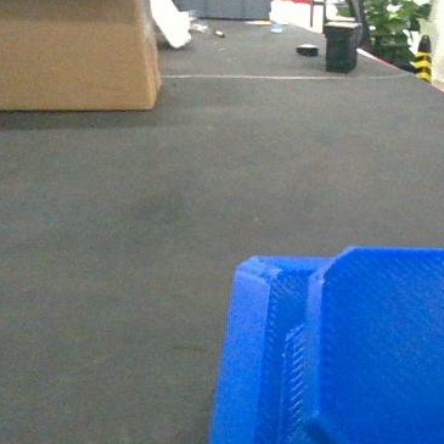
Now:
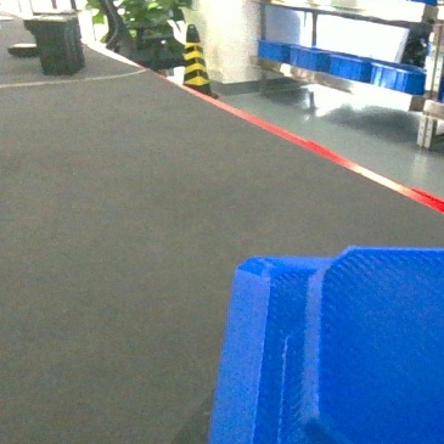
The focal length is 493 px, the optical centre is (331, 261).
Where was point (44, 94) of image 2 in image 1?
[330, 87]
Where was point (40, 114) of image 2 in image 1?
[332, 103]
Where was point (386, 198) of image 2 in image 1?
out of view
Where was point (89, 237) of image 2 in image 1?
[396, 204]
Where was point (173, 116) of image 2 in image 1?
[441, 116]
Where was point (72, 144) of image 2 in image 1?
[362, 129]
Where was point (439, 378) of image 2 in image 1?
on the gripper
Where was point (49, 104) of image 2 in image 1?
[336, 95]
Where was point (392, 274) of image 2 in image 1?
moved
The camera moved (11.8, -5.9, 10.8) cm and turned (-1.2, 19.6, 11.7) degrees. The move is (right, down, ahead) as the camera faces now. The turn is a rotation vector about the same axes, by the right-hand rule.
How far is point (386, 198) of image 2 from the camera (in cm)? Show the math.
In image 1: out of view, so can't triangulate
Depth ≈ 71.2 cm
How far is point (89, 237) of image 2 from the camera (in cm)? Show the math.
In image 1: (396, 204)
Lens distortion: small
With the camera's turn undone = (396, 204) rotated by (1.2, -19.6, -11.7) degrees = (212, 198)
Shift in x = 212 - 89 = 123 px
Pixels from centre = 212 - 331 = -119 px
Depth = (focal length · move right - pixels from centre · move ahead) / shift = (493 · 11.8 - (-119) · 10.8) / 123 = (5817.4 - (-1285.2)) / 123 = 7102.6 / 123 = 57.7 cm
